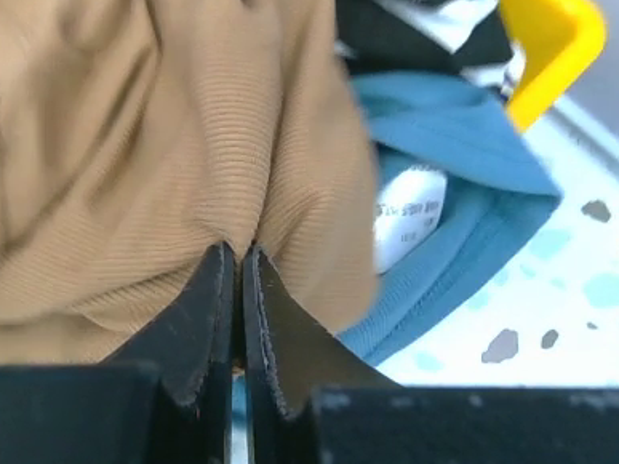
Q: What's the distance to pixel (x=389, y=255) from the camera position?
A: About 20.9 cm.
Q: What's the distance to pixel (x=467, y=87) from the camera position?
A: About 21.2 cm.
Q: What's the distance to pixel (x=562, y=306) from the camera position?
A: About 30.7 cm.
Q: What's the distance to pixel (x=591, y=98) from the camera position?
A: About 33.5 cm.
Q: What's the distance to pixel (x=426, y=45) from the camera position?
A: About 20.8 cm.
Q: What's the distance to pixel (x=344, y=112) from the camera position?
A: About 17.7 cm.
